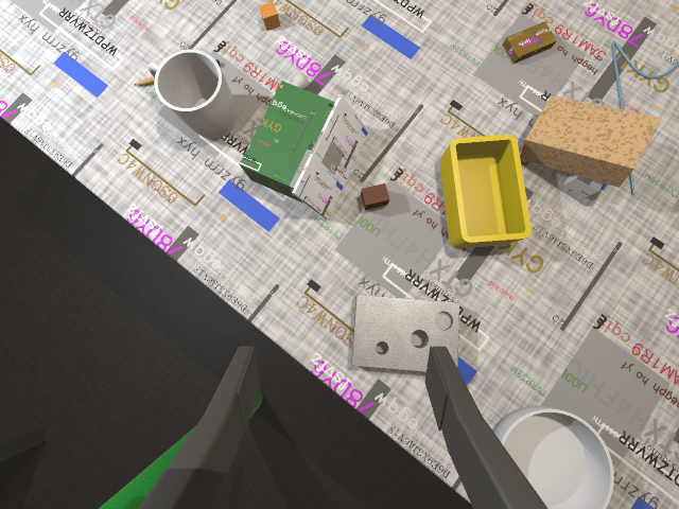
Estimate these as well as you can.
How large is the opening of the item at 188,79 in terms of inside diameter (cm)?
7.6 cm.

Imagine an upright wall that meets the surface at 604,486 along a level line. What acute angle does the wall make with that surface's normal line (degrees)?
85°.

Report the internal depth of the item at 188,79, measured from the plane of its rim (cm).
7.7 cm.

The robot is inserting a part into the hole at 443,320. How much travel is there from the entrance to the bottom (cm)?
0.7 cm.

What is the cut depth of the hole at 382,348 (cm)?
2.0 cm.

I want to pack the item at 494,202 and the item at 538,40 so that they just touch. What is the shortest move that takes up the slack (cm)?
14.3 cm.

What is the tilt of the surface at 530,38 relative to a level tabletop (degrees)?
0°.

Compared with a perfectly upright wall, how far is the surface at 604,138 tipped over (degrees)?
68°.

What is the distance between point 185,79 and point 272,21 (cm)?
16.3 cm.

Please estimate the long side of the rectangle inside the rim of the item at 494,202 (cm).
12.4 cm.

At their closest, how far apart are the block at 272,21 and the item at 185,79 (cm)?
12.1 cm.

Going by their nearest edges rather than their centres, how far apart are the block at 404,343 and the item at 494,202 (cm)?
7.5 cm.

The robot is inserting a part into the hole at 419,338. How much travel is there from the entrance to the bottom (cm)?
2.1 cm.

